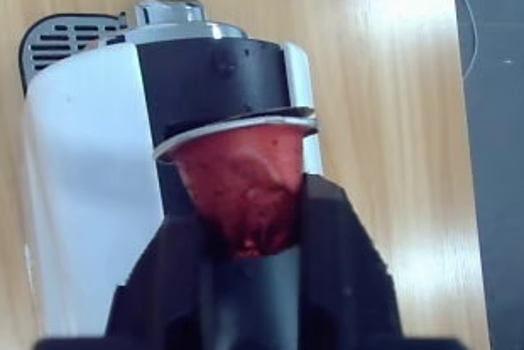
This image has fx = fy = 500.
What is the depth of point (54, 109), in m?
0.154
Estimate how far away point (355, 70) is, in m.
0.442
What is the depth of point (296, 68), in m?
0.174
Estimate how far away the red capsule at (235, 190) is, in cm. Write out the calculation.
Physical size: about 2.6 cm
Endpoints: (235, 125), (235, 256)
Size in pixels = 256 - 125 = 131 px
Depth = focal length * physical size / size in pixels = 500 * 2.6 / 131 = 9.9 cm
